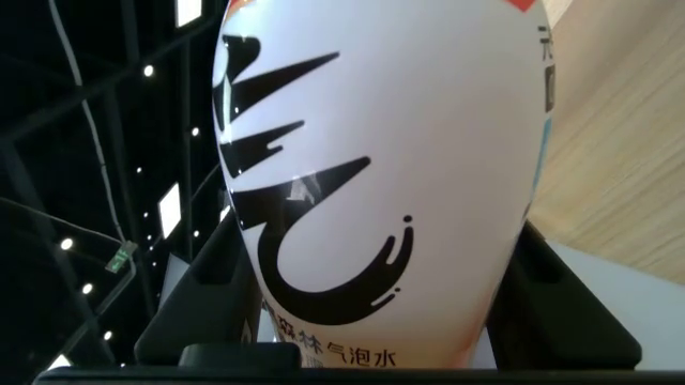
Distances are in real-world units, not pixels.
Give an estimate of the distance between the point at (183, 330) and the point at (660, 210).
about 21.1 cm
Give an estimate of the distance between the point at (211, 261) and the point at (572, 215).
about 23.0 cm
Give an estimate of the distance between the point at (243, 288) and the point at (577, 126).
about 26.4 cm
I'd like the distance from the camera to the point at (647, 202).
about 17.7 cm
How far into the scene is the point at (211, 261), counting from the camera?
about 9.0 cm
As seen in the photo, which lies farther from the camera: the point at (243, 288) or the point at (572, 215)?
the point at (572, 215)
